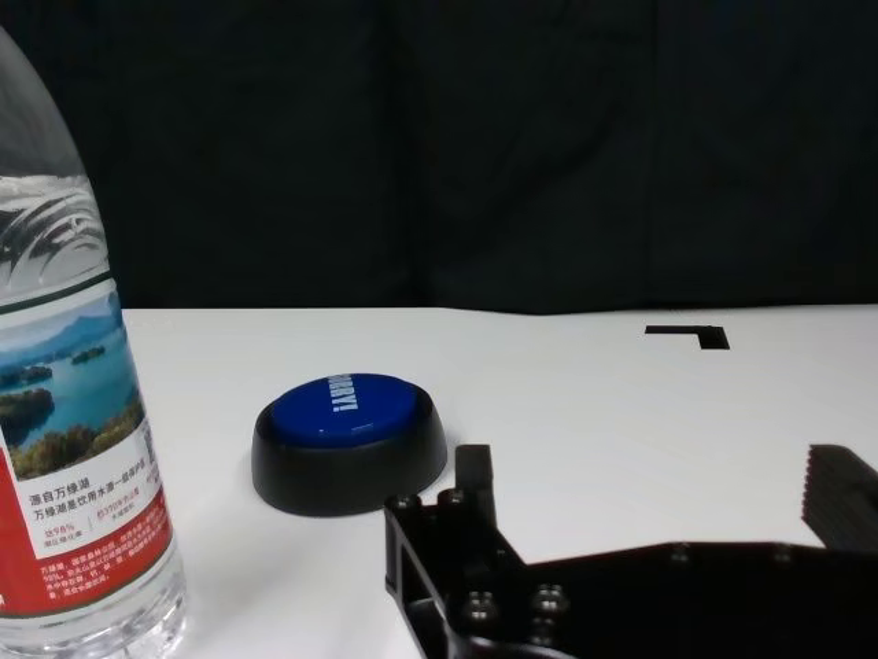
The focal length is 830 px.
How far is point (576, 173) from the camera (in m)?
0.533
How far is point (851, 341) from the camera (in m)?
0.485
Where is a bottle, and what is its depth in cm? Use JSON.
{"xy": [92, 586], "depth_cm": 24.1}
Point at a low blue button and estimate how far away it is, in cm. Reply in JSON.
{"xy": [361, 408], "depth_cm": 35.4}
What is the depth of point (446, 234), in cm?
58.5
